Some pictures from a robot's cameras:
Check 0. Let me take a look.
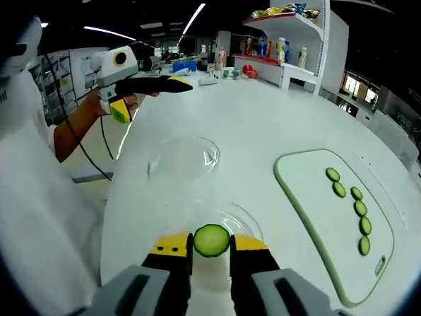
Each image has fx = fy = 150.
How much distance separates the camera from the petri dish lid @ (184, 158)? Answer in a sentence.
The camera's distance to the petri dish lid @ (184, 158) comes out to 239 mm.
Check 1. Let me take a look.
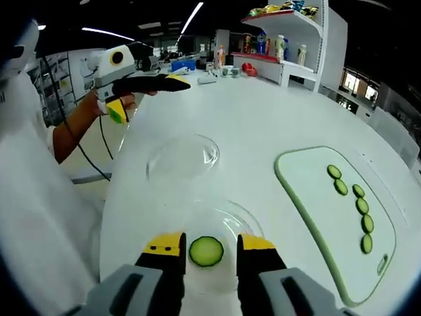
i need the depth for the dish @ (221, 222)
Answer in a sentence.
The estimated depth of the dish @ (221, 222) from the camera is 152 mm.
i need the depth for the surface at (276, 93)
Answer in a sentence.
In camera coordinates, the surface at (276, 93) has a depth of 582 mm.
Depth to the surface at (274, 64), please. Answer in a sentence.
The z-distance from the camera to the surface at (274, 64) is 720 mm.
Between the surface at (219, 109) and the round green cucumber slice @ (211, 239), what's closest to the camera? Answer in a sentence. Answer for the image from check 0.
Between the surface at (219, 109) and the round green cucumber slice @ (211, 239), the lens is nearest to the round green cucumber slice @ (211, 239).
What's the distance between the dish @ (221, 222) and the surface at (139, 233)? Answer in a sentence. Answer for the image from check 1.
The surface at (139, 233) lies at a distance from the dish @ (221, 222) of about 94 mm.
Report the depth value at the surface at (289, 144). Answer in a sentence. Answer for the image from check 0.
The distance from the camera to the surface at (289, 144) is 281 mm.
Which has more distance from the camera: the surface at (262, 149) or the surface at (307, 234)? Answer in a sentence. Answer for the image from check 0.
Of the surface at (307, 234) and the surface at (262, 149), the more remote from the camera is the surface at (262, 149).
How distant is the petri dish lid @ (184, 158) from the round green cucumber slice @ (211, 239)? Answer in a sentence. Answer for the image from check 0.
The petri dish lid @ (184, 158) lies at a distance from the round green cucumber slice @ (211, 239) of about 155 mm.
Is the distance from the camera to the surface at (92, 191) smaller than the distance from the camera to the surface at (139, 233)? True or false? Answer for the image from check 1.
False.
